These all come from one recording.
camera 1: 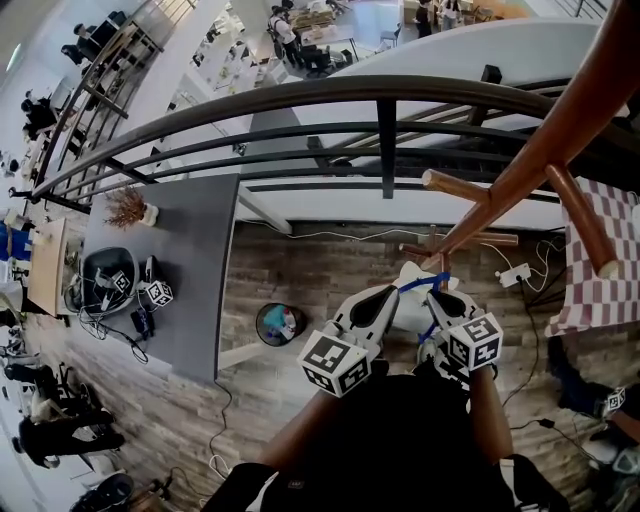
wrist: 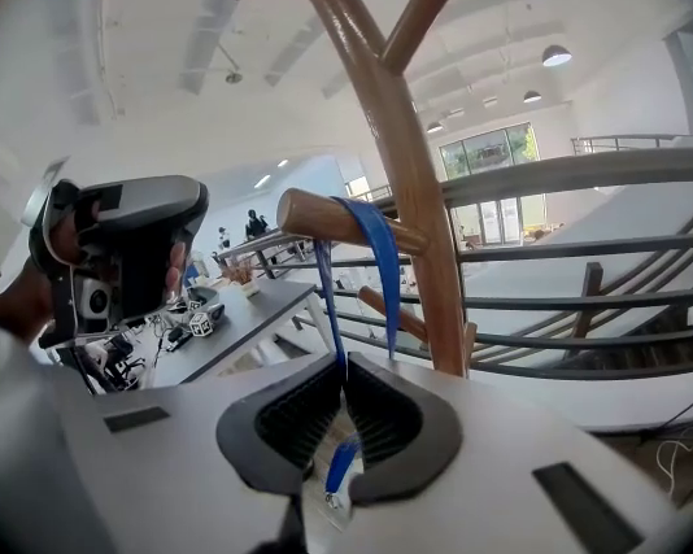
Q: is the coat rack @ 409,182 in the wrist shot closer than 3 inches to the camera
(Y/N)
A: N
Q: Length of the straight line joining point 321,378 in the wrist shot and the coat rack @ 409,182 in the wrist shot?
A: About 4.6 inches
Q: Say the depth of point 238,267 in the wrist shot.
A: About 41.0 inches
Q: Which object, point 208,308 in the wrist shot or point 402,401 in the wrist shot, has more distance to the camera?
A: Point 208,308 in the wrist shot
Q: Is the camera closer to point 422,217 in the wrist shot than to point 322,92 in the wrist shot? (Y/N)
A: Y
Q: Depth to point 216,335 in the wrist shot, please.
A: About 31.0 inches
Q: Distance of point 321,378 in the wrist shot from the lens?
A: About 3.5 inches
